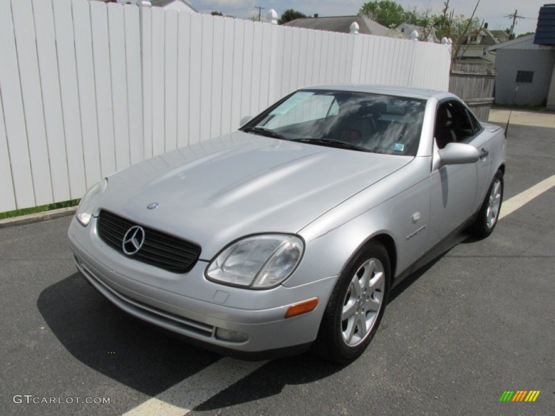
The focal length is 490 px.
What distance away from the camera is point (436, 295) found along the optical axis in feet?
12.5

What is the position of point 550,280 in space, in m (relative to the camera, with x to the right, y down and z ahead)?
(2.36, 0.63, 4.19)

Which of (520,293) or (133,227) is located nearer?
(133,227)

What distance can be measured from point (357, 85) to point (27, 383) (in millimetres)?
3436

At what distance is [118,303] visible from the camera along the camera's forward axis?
2.68m

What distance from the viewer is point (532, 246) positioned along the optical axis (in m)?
4.97

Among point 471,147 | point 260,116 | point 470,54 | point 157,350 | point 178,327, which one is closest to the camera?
point 178,327

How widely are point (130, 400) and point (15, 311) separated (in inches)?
52.5

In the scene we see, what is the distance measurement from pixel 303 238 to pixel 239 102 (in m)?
4.90

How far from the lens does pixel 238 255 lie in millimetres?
2396

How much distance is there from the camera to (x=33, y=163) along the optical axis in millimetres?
5027

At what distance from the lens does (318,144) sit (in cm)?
371

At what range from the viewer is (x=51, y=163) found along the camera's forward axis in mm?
5156

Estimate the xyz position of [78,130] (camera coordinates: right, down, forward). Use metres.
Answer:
(-2.17, -0.84, 5.28)

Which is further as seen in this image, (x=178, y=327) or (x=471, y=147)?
(x=471, y=147)

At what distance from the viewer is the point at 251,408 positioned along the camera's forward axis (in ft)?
8.11

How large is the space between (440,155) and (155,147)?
3.71 metres

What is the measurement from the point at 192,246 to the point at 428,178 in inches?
71.1

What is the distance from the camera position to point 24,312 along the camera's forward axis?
3.26 m

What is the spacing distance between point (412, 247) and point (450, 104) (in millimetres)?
1678

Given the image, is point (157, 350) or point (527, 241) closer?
point (157, 350)

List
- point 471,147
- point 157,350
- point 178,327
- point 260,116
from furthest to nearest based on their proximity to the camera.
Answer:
point 260,116, point 471,147, point 157,350, point 178,327

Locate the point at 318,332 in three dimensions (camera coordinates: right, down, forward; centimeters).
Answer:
(22, 66, 258)
